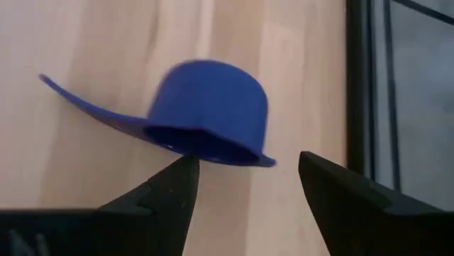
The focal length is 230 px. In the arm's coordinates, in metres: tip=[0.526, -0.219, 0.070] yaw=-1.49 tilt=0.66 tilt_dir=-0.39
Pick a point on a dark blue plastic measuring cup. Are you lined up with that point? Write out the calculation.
Dark blue plastic measuring cup: at (206, 113)
Spot straight below the gripper: (208, 171)
Offset right in the picture: about -0.022 m
Offset up in the picture: about 0.024 m
Picture right, in the arm's axes = (cos(yaw), sin(yaw)) = (cos(-1.49), sin(-1.49)) = (0.081, -0.997)
Picture up, in the arm's axes = (-sin(yaw), cos(yaw)) = (0.997, 0.081)
Move = offset right * picture right + offset up * picture up = -0.022 * (0.081, -0.997) + 0.024 * (0.997, 0.081) = (0.022, 0.024) m
Target = tip + move = (0.526, -0.219) + (0.022, 0.024) = (0.548, -0.195) m
Distance to move = sqrt(0.022^2 + 0.024^2) = 0.033 m
Lined up (within 0.02 m)? 0.033 >= 0.02, so no
